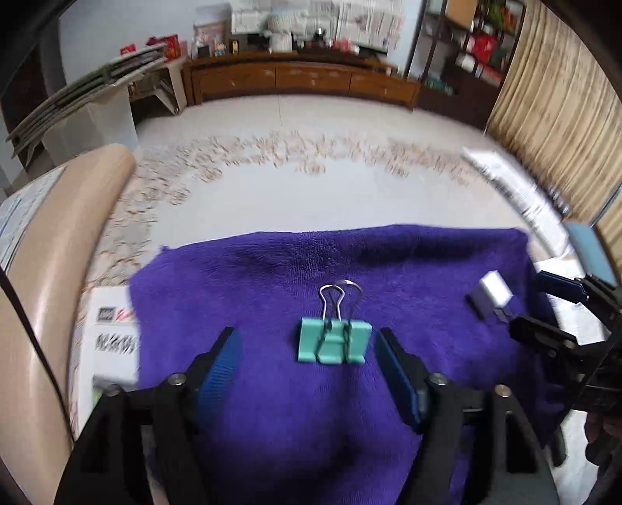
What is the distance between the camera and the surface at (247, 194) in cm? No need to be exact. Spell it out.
twenty-two centimetres
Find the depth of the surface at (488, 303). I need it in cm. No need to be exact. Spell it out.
fifteen centimetres
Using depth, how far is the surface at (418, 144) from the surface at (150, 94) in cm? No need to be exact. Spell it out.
one hundred eighty-one centimetres
